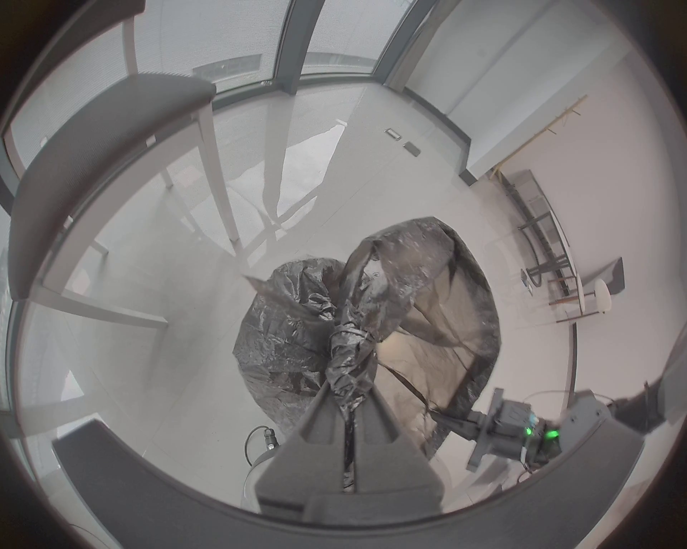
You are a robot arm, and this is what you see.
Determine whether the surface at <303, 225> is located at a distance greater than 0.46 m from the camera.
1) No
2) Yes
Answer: 2)
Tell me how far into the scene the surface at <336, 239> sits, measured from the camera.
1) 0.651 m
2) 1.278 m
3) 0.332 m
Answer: 1)
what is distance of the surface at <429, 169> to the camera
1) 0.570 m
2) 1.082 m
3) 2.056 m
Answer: 2)
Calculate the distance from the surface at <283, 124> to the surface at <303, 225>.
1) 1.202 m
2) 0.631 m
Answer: 2)
